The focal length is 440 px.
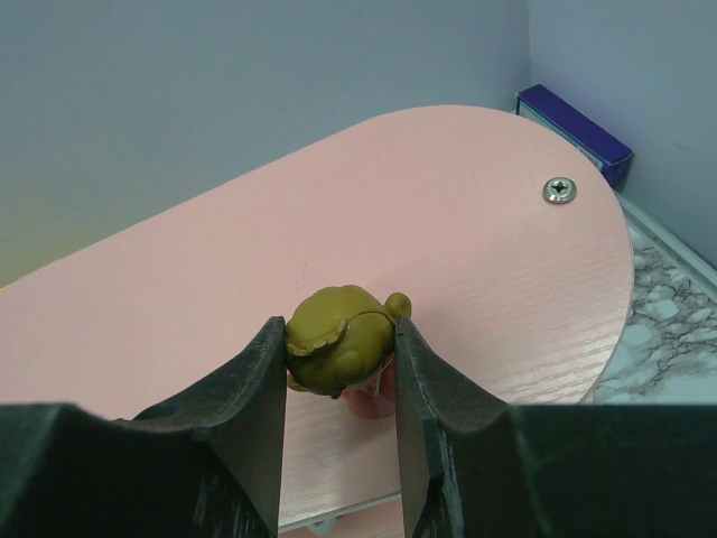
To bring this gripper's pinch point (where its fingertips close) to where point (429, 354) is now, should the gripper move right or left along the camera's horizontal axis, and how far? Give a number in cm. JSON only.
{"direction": "right", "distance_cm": 2.3}

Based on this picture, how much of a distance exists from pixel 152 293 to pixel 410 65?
1.550 ft

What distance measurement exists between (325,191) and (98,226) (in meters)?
0.47

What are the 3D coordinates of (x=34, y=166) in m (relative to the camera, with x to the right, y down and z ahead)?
(-0.362, -0.116, 0.480)

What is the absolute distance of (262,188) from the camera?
0.802 feet

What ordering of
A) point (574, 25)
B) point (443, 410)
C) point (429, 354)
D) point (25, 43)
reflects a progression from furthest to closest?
point (574, 25) → point (25, 43) → point (429, 354) → point (443, 410)

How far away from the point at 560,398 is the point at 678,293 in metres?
0.44

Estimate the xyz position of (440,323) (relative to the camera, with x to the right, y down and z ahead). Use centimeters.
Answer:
(3.1, 2.0, 17.0)

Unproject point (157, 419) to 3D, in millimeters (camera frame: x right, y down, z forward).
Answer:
(-33, 24, 70)

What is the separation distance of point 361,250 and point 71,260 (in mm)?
194

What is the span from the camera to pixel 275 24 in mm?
471

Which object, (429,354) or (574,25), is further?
(574,25)

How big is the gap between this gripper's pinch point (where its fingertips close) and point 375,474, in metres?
0.05

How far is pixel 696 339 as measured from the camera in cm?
45.4

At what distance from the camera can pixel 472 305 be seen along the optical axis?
0.17 m

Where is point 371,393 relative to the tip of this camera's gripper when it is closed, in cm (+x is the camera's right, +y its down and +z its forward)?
(0.9, 2.2, 0.1)

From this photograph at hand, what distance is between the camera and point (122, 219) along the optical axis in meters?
0.57

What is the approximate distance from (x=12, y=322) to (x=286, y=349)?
23.0 cm

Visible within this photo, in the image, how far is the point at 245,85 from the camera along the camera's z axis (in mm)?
507

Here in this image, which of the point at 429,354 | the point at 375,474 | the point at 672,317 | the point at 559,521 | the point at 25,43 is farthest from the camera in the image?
the point at 672,317

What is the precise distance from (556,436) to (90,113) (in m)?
0.56

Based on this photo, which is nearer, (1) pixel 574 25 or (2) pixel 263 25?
(2) pixel 263 25

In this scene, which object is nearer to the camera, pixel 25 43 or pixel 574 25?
pixel 25 43

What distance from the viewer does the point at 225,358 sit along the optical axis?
0.642 ft

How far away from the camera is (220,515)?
0.07 m

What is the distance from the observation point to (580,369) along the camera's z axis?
0.15 m

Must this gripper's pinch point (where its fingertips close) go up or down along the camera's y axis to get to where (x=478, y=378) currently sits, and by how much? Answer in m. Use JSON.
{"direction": "down", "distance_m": 0.018}
